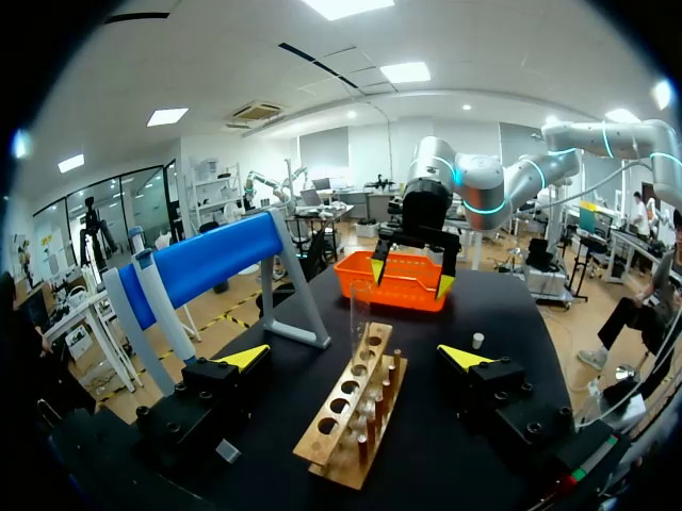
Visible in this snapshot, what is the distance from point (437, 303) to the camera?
0.501 meters

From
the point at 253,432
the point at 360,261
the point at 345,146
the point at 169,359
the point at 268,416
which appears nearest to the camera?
the point at 253,432

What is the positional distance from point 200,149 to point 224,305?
11.996 ft

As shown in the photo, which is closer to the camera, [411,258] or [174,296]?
[174,296]

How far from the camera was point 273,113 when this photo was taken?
11.022 ft

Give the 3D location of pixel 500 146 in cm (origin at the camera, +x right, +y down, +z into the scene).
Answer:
(329.2, -267.9, 370.4)

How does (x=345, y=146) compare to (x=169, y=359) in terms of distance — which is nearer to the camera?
(x=169, y=359)

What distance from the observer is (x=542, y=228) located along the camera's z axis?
3.340 m

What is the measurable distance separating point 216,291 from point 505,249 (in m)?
4.151

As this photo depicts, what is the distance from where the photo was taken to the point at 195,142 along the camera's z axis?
10.856 feet

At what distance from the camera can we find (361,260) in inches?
27.12

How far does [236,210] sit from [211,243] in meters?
2.892

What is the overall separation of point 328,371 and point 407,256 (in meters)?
0.391

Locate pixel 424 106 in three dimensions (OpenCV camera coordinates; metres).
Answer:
(1.401, -3.091, 3.410)

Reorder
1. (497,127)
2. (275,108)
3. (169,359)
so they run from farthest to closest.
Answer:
(497,127) > (275,108) > (169,359)

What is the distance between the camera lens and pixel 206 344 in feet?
4.877

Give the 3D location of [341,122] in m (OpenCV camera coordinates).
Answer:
(-0.250, -3.428, 4.607)

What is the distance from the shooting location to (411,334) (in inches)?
17.72

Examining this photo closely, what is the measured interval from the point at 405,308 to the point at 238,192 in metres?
4.956

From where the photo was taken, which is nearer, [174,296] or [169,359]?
[174,296]

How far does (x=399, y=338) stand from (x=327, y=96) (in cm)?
402.6

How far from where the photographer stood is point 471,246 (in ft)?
10.547

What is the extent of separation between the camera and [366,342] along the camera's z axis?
0.813 feet
